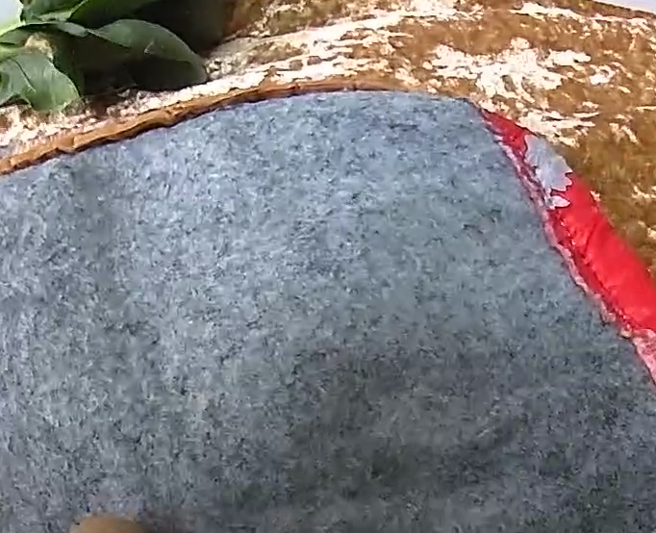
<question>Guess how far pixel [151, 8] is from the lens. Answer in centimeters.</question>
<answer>22</answer>
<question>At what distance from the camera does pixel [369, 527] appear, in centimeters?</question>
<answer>11</answer>
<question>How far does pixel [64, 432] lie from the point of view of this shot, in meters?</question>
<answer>0.12</answer>
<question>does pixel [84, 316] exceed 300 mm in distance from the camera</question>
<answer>no</answer>
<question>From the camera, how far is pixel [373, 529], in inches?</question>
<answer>4</answer>
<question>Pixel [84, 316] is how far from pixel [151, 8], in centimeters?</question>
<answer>14</answer>
